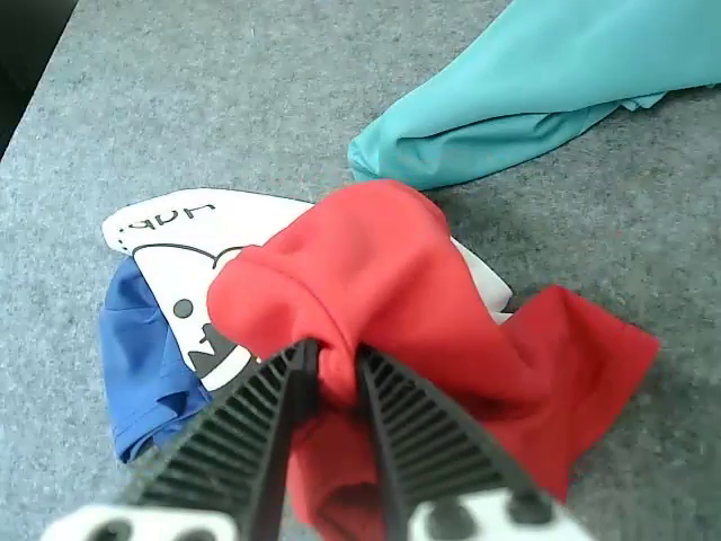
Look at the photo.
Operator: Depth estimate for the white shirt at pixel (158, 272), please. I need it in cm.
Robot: 25.7
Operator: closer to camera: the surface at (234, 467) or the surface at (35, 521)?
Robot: surface at (234, 467)
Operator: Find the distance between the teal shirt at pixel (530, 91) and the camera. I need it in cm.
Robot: 26.9
